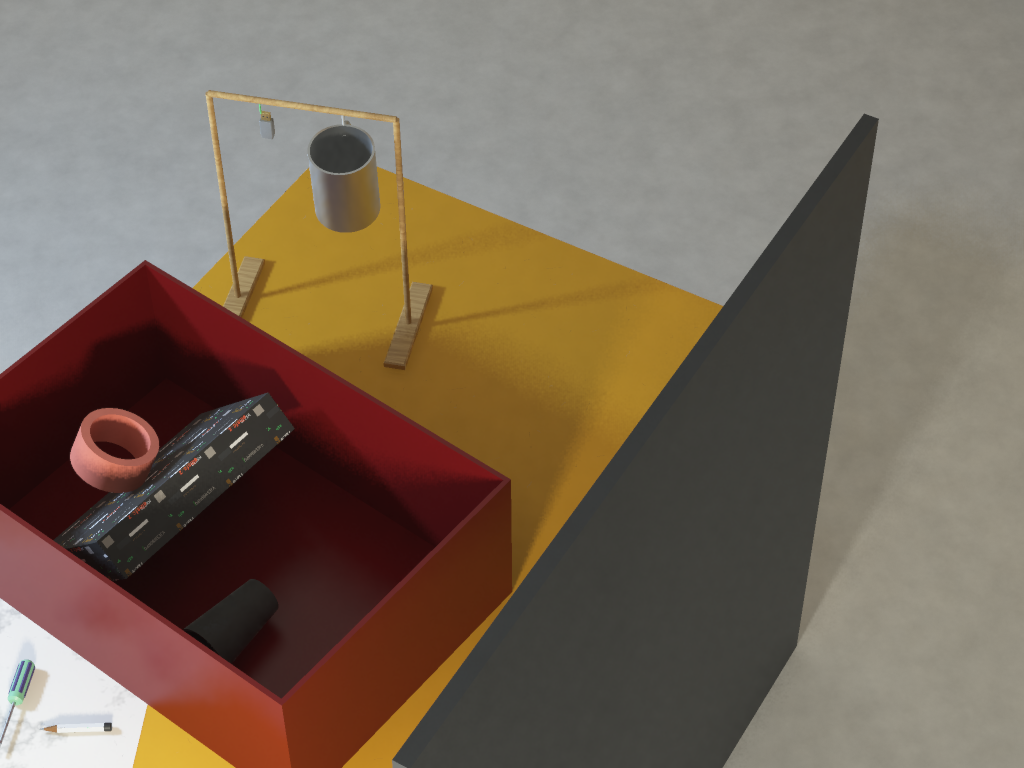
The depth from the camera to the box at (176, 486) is 8.5 feet.
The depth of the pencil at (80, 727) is 8.4 feet.
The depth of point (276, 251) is 10.2 feet.
